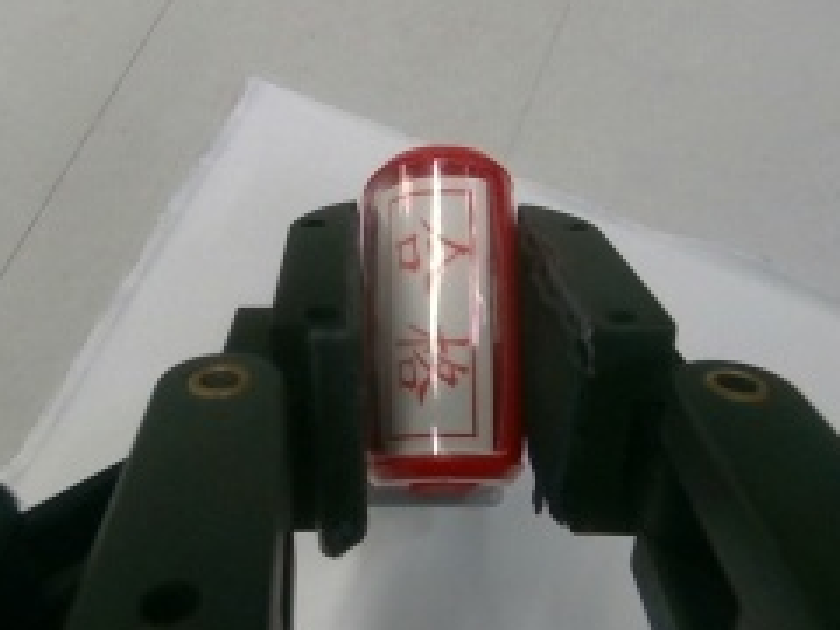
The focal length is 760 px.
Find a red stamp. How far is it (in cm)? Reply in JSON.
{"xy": [442, 309], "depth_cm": 10.3}
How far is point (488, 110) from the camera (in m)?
0.179
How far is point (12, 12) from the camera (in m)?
0.185
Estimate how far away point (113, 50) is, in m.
0.182
